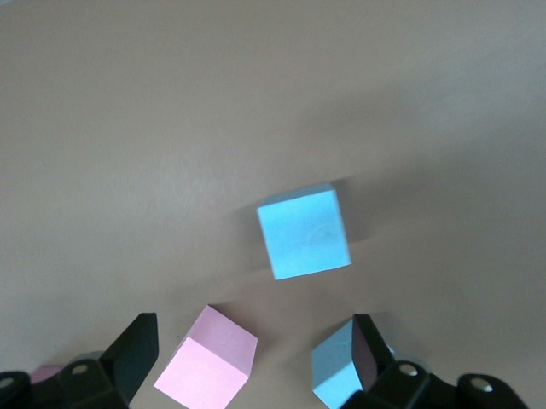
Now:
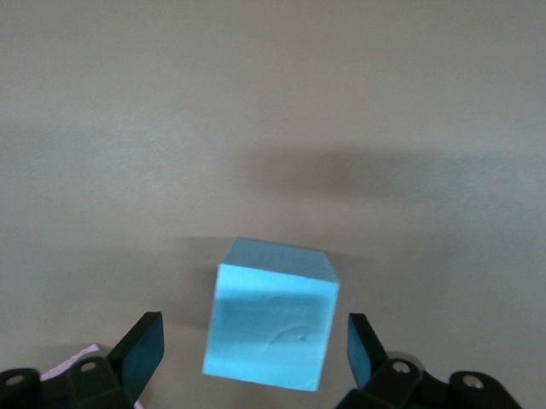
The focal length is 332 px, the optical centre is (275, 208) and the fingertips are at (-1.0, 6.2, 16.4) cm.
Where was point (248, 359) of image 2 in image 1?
[299, 260]
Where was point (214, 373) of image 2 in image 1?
[283, 277]
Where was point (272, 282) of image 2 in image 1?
[293, 206]
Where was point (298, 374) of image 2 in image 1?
[334, 257]
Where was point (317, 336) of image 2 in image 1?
[336, 228]
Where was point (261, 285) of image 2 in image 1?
[287, 210]
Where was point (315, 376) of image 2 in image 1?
[345, 254]
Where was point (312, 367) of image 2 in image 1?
[341, 249]
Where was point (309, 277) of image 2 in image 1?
[314, 193]
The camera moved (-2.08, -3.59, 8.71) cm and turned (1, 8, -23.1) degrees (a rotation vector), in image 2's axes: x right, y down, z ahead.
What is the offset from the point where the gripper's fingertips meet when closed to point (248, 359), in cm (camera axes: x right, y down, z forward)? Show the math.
Match in image 1: (299, 260)
Lens distortion: small
Corrected for the turn = (299, 260) rotated by (-1, -8, 23.1) degrees = (230, 262)
Disparity in y = 262 - 359 = -97 px
Pixels from centre = 262 - 208 = 54 px
Depth = (focal length * move down - pixels from centre * move ahead) / disparity = (332 * (-3.59) - 54 * 8.71) / (-97) = (-1191.88 - 470.34) / (-97) = -1662.22 / (-97) = 17.1 cm
Right of the camera = (x - centre x) * depth / focal length = (248 - 275) * 17.1 / 332 = -1.4 cm
Down from the camera = (y - centre y) * depth / focal length = (359 - 208) * 17.1 / 332 = 7.8 cm
Offset = (right, down, depth) - fingertips = (-1.4, 7.8, 17.1) - (-1.0, 6.2, 16.4) = (-0.4, 1.6, 0.7) cm
Would closing now pinch that exact spot? maybe
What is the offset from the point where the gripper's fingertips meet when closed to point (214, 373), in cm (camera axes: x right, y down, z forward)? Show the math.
Match in image 1: (283, 277)
Lens distortion: small
Corrected for the turn = (283, 277) rotated by (-1, -8, 23.1) degrees = (208, 272)
Disparity in y = 272 - 373 = -101 px
Pixels from centre = 272 - 208 = 64 px
Depth = (focal length * move down - pixels from centre * move ahead) / disparity = (332 * (-3.59) - 64 * 8.71) / (-101) = (-1191.88 - 557.44) / (-101) = -1749.32 / (-101) = 17.3 cm
Right of the camera = (x - centre x) * depth / focal length = (214 - 275) * 17.3 / 332 = -3.2 cm
Down from the camera = (y - centre y) * depth / focal length = (373 - 208) * 17.3 / 332 = 8.6 cm
Offset = (right, down, depth) - fingertips = (-3.2, 8.6, 17.3) - (-1.0, 6.2, 16.4) = (-2.2, 2.4, 0.9) cm
Would closing now pinch that exact spot? no
